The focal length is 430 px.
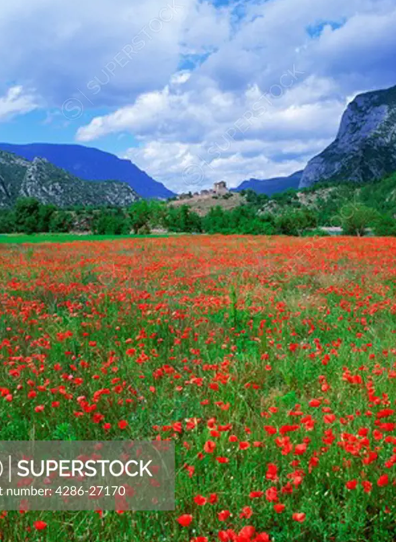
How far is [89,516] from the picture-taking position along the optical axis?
2.51 m

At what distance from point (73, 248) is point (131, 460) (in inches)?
808

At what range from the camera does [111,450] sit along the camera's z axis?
3280 mm

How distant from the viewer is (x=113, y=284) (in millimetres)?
10250

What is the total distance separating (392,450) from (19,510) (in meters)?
2.39

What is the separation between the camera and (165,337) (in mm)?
6066

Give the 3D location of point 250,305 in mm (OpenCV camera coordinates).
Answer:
(907, 597, 7478)

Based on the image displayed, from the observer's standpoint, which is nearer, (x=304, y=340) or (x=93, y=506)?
(x=93, y=506)

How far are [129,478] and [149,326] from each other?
11.2ft

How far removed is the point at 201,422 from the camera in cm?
367

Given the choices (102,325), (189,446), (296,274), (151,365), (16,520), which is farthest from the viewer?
(296,274)

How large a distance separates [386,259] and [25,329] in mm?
10935

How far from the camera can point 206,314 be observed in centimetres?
720

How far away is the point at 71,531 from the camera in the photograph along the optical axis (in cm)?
247

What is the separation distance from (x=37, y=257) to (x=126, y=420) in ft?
47.8

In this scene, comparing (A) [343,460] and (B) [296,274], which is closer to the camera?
(A) [343,460]

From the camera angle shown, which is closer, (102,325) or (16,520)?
(16,520)

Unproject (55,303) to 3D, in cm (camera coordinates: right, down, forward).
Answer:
(-259, 59, 799)

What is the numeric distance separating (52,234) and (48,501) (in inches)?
3144

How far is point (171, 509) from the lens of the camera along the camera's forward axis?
259 centimetres

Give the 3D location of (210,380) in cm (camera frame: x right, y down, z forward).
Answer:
(12, 110, 439)

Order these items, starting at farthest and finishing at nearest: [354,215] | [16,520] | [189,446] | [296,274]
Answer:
[354,215] > [296,274] > [189,446] > [16,520]

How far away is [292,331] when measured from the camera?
20.3ft
